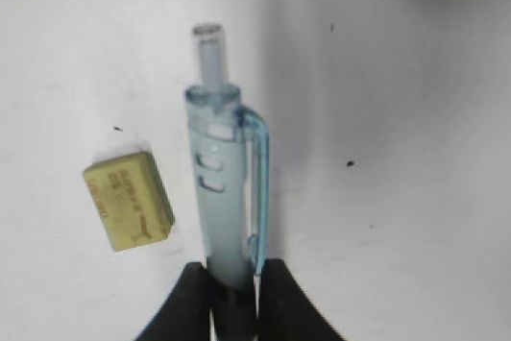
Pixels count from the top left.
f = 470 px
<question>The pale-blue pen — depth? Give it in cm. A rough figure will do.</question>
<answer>10 centimetres.</answer>
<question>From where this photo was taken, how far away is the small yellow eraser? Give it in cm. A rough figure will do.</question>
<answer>17 centimetres.</answer>
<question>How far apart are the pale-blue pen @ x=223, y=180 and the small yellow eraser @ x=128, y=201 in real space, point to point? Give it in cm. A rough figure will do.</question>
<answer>8 centimetres.</answer>
